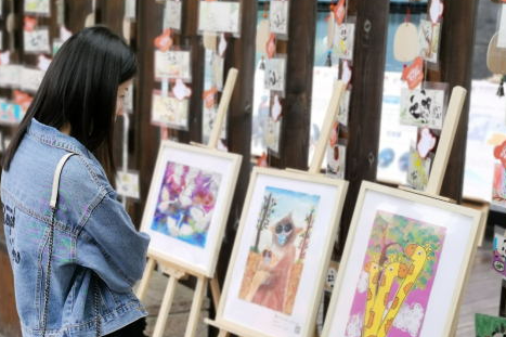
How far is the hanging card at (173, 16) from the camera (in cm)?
360.7
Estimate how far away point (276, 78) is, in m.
3.035
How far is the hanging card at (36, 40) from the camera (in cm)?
495.7
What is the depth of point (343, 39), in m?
2.725
